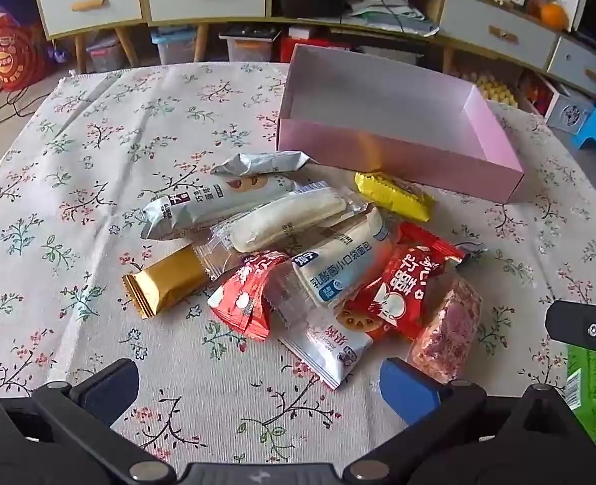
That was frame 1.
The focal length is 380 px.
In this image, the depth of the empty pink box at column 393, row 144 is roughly 326 mm.
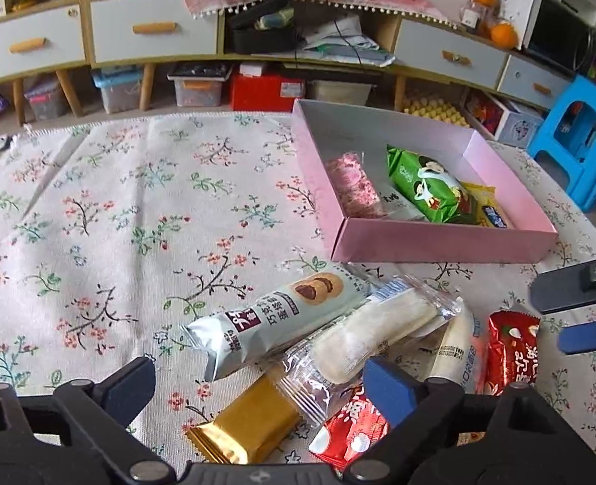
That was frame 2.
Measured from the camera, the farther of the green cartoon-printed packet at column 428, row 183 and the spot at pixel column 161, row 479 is the green cartoon-printed packet at column 428, row 183.
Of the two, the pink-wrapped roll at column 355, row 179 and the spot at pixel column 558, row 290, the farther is the pink-wrapped roll at column 355, row 179.
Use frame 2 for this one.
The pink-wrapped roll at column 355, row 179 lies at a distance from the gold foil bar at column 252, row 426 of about 209 mm.
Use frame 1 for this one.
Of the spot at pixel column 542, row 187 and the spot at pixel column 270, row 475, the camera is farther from the spot at pixel column 542, row 187.
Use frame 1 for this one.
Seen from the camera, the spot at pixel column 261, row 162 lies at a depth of 288 mm.
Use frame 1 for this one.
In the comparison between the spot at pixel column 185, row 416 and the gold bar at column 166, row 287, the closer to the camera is the spot at pixel column 185, row 416.
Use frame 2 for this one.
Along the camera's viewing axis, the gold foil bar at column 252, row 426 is 183 mm out.
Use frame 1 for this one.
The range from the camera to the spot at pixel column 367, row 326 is 236 mm.
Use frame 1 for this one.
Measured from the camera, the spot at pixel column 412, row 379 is 113 mm away.
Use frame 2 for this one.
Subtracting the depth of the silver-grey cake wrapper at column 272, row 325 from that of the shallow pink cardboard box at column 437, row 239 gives 78 mm.
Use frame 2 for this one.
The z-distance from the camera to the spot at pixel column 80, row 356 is 197 mm.
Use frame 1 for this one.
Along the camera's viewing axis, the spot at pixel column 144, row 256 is 271 mm out.
